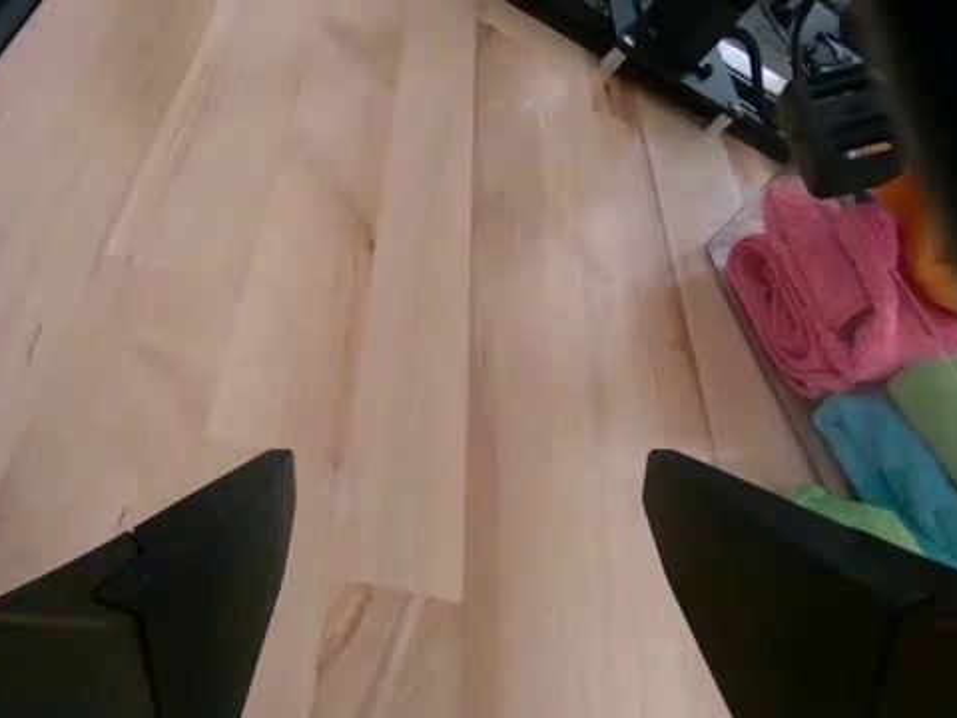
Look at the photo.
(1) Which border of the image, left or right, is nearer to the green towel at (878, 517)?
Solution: right
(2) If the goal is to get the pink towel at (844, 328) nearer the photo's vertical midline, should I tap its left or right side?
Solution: right
